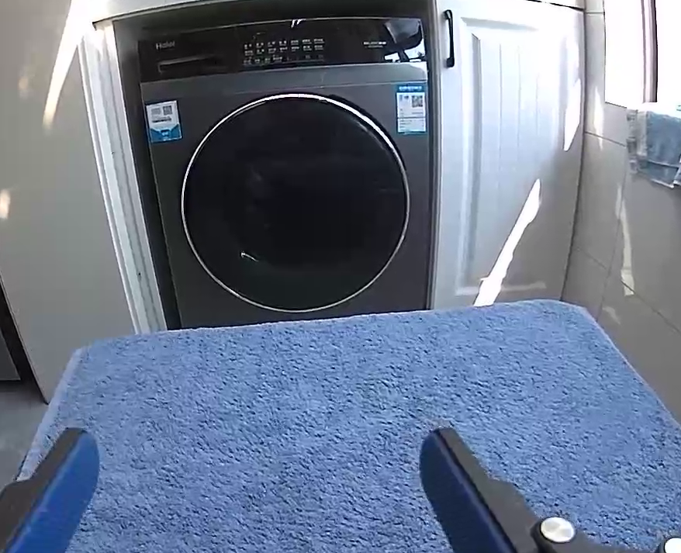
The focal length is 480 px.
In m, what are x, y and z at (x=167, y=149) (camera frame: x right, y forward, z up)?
(-0.349, 0.915, 0.268)

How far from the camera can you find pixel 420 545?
276mm

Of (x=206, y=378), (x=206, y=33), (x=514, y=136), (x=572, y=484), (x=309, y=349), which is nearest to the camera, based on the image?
(x=572, y=484)

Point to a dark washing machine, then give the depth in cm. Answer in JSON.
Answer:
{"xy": [291, 176], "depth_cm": 96.5}

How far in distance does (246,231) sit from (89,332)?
440 millimetres

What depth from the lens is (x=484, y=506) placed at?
83 millimetres

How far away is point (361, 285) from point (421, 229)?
0.189m

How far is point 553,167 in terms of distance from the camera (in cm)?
109.4

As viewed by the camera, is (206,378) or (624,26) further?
(624,26)

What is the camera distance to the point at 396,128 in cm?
96.7

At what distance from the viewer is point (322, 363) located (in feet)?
1.498

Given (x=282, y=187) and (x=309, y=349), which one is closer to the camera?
(x=309, y=349)

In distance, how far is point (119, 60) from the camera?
2.794 feet

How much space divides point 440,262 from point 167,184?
668mm

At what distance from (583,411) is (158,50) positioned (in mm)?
944

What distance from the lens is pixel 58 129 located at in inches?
31.07

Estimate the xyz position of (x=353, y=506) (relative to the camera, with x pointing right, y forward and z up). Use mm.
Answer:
(13, 308, -161)

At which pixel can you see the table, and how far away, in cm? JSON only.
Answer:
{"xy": [306, 478], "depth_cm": 33.0}

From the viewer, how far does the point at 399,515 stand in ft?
0.979
